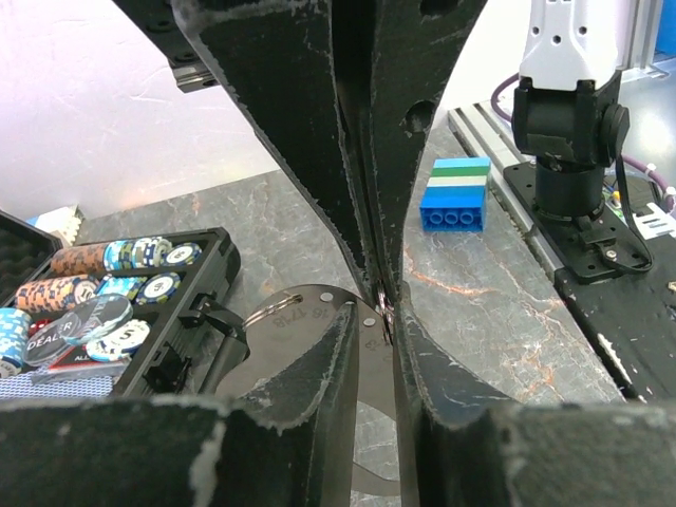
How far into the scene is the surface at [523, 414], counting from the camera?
3.2 cm, roughly.
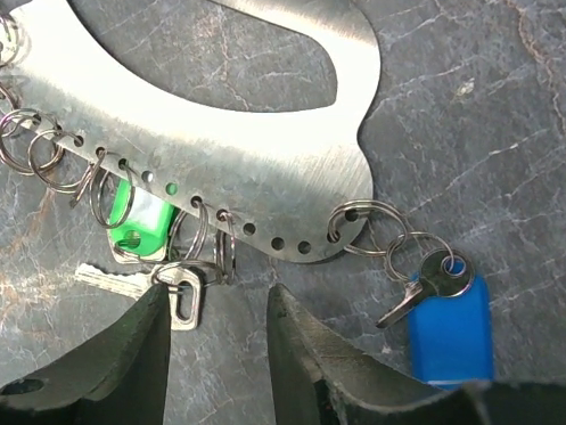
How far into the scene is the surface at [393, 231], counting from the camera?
15.3 cm, roughly.
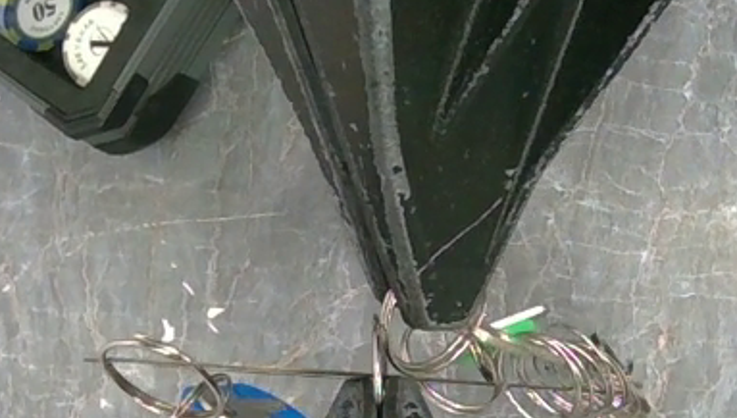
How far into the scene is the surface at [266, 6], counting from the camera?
10.6 cm, roughly.
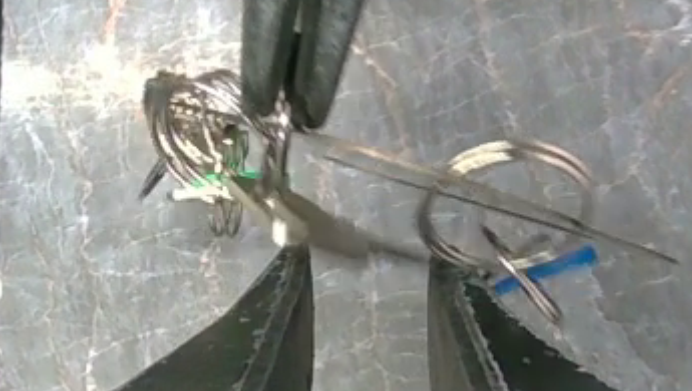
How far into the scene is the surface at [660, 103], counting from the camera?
37.1 cm, roughly.
